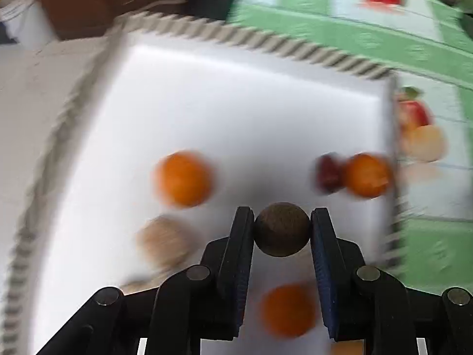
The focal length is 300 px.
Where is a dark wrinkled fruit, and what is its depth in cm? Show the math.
Location: (328, 174)
Edge pixels: (329, 154), (329, 193)
Apparent size = 193 − 154 = 39 px
Physical size ≈ 2.6 cm
Depth = focal length × physical size ÷ apparent size = 300 × 2.6 ÷ 39 = 20.0 cm
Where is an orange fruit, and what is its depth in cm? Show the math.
Location: (182, 176)
Edge pixels: (183, 151), (183, 206)
Apparent size = 206 − 151 = 55 px
Physical size ≈ 3.2 cm
Depth = focal length × physical size ÷ apparent size = 300 × 3.2 ÷ 55 = 17.5 cm
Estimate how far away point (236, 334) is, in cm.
6.9
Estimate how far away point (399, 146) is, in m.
0.193
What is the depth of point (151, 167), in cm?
19.2
